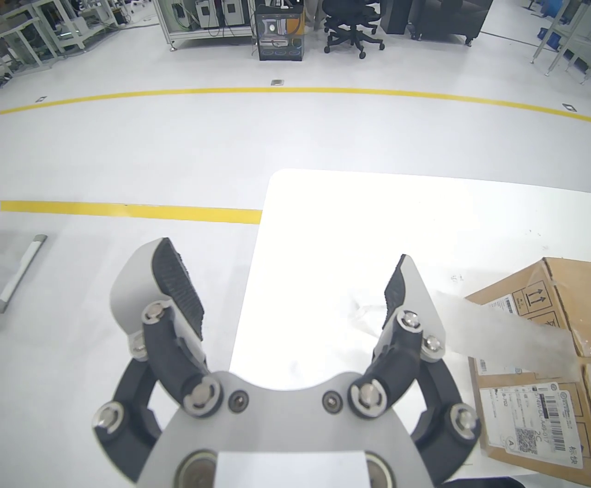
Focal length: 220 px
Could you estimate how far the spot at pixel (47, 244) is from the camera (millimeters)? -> About 1226 mm
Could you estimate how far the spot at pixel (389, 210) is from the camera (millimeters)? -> About 505 mm
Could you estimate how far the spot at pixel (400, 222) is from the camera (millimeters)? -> About 487 mm
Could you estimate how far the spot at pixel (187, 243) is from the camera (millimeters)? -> About 1195 mm
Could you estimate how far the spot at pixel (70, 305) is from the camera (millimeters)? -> About 1043 mm
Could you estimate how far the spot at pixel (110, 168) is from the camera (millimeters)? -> About 1525 mm
